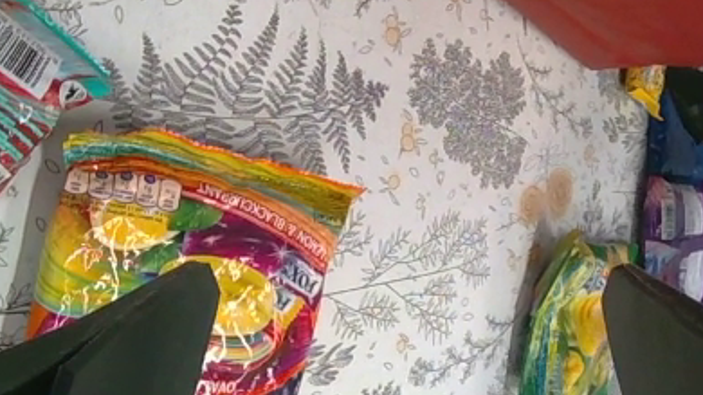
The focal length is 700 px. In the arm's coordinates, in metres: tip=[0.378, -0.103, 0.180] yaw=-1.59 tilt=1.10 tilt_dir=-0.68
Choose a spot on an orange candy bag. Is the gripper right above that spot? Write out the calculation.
Orange candy bag: at (154, 201)
Where the gripper would land: (82, 210)
Gap right in the image ≈ 0.025 m
Gap up in the image ≈ 0.001 m
Image right, in the arm's axes = (cos(yaw), sin(yaw)) = (cos(-1.59), sin(-1.59)) = (-0.019, -1.000)
Image up, in the arm's axes = (-sin(yaw), cos(yaw)) = (1.000, -0.019)
Move = gap right × image right + gap up × image up = 0.025 × (-0.019, -1.000) + 0.001 × (1.000, -0.019) = (0.001, -0.025) m
New position = tip + move = (0.378, -0.103) + (0.001, -0.025) = (0.379, -0.128) m
Distance to move = √(0.001² + (-0.025)²) = 0.025 m
Lined up (within 0.02 m)? 0.025 ≥ 0.02, so no
